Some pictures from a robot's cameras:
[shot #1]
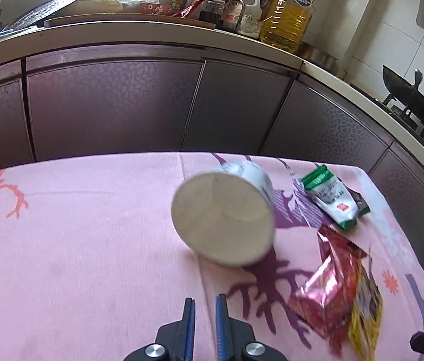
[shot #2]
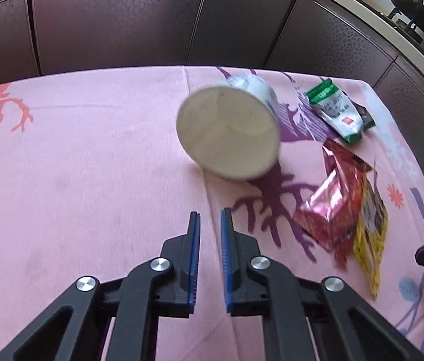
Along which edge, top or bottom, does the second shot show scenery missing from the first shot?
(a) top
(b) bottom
(b)
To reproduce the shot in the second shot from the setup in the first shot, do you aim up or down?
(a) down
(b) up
(a)
